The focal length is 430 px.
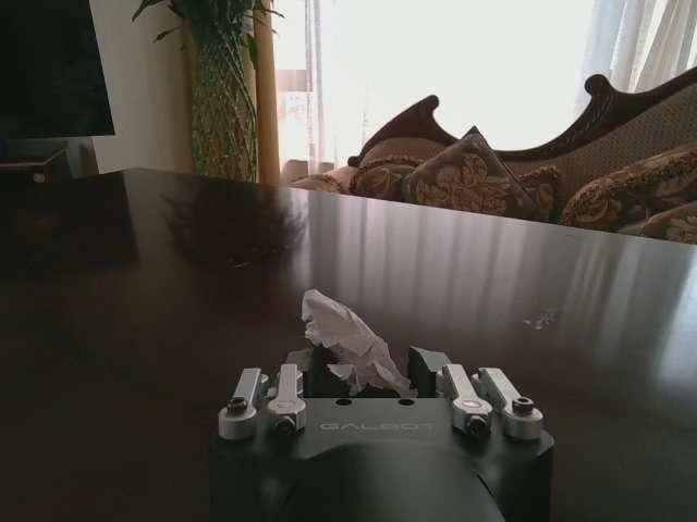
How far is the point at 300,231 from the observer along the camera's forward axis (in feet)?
1.353

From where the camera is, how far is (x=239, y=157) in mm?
2087

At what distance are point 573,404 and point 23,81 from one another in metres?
2.298

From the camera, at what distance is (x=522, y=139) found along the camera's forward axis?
205.2cm

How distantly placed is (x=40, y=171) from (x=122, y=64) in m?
0.786

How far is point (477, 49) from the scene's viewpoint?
200.8 cm

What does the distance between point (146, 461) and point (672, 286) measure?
35.4 cm

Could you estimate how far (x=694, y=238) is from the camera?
102.2 cm

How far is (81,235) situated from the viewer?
1.290 feet

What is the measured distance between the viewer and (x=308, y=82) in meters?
2.457

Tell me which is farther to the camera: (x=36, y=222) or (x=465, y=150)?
(x=465, y=150)

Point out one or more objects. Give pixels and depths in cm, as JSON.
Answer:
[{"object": "tabletop", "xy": [163, 295], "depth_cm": 28.6}, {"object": "tiny white scrap", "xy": [539, 320], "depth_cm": 26.1}]

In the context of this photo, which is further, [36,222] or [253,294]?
[36,222]

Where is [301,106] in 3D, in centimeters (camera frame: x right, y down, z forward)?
(-25.8, -95.7, 256.2)

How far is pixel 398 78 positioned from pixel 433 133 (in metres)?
0.742

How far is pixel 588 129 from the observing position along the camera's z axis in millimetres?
1423

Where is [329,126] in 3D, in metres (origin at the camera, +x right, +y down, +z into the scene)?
(-0.084, -0.809, 2.494)

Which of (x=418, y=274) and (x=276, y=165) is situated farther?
(x=276, y=165)
